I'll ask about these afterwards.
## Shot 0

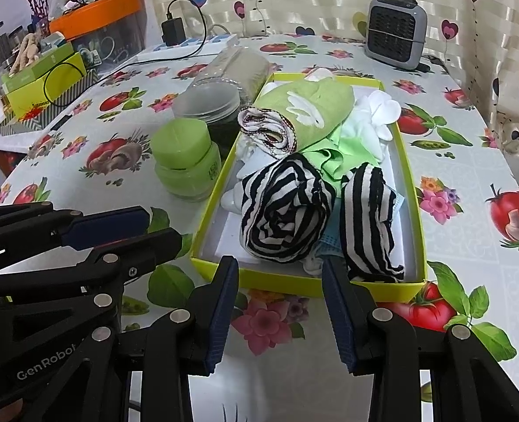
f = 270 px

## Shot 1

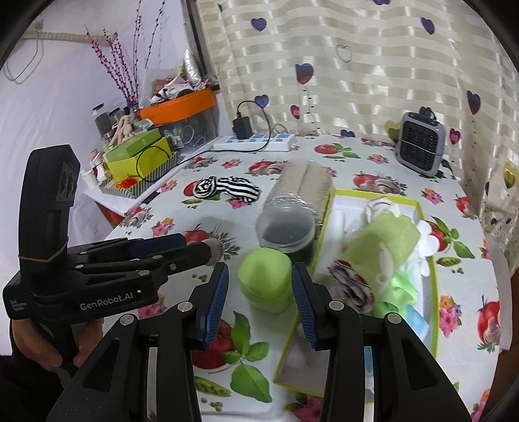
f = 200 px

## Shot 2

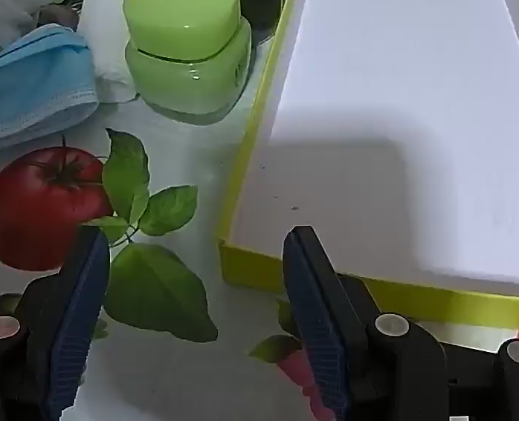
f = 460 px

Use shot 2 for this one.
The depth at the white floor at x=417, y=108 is 220mm.
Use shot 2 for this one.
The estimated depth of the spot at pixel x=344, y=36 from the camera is 246mm.
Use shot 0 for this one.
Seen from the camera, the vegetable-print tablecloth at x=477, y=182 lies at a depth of 217mm.
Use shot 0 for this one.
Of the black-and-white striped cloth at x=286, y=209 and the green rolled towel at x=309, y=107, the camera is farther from the green rolled towel.
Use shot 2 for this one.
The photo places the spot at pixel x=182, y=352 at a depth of 162mm.
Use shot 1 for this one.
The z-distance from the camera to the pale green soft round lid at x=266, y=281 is 177mm.
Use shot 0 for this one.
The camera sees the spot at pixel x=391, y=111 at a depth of 228mm.
